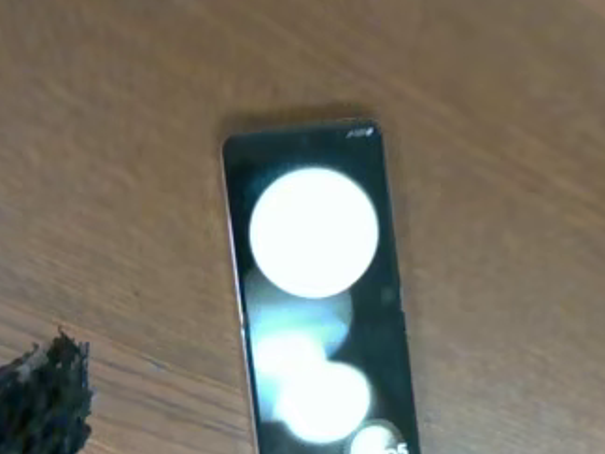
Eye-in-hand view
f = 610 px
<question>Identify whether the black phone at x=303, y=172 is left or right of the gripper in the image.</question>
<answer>left</answer>
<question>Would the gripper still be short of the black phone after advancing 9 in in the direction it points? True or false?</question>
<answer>false</answer>
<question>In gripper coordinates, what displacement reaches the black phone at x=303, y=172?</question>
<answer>left 1.4 in, down 1.8 in and forward 6.7 in</answer>
